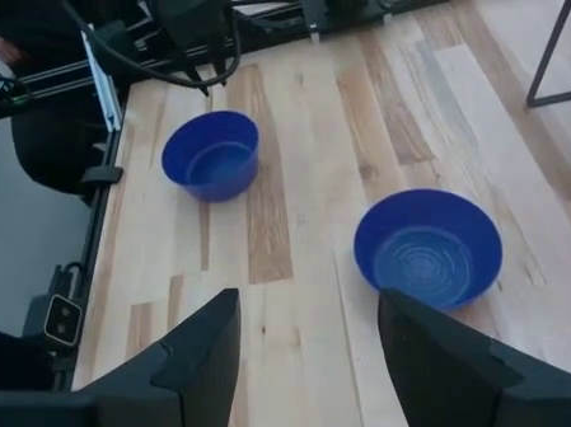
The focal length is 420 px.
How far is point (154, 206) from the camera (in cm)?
50.2
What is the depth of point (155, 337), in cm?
40.5
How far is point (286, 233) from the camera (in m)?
0.437
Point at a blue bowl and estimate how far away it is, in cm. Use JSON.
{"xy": [427, 245], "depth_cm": 38.8}
